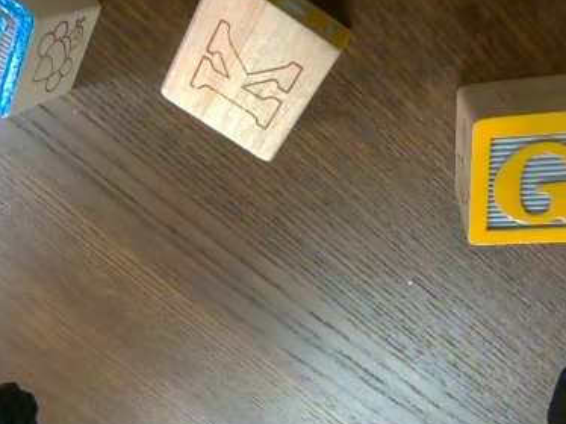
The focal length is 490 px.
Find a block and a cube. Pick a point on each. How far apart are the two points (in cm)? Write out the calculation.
Block: at (262, 46), depth: about 10.4 cm
Cube: at (544, 127), depth: about 10.0 cm
Offset across the image: about 6.1 cm
Depth offset = 10.4 - 10.0 = 0.4 cm
Distance = sqrt(offset across the image^2 + depth offset^2) = sqrt(6.1^2 + 0.4^2) = 6.1 cm
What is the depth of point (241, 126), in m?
0.114
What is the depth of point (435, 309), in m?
0.161
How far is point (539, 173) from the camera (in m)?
0.104
